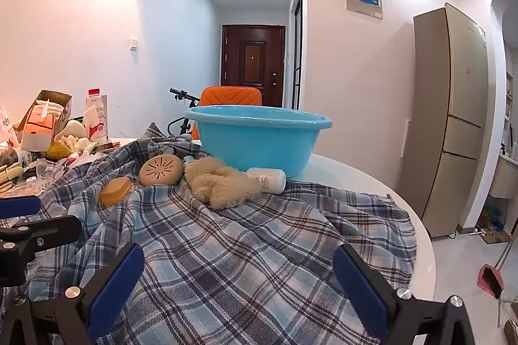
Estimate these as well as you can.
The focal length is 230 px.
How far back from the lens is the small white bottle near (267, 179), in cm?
about 33.7 centimetres
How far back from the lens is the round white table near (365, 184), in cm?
about 42.1 centimetres
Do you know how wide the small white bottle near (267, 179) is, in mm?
about 50 millimetres
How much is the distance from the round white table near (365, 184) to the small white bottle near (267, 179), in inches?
about 9.6 inches
